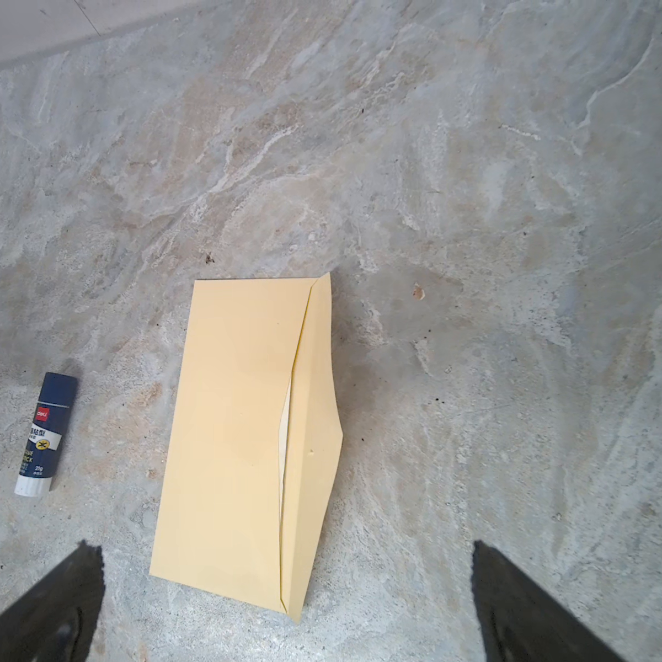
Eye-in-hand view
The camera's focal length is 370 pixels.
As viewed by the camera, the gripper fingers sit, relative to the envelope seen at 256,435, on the right.
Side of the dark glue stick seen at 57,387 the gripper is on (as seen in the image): right
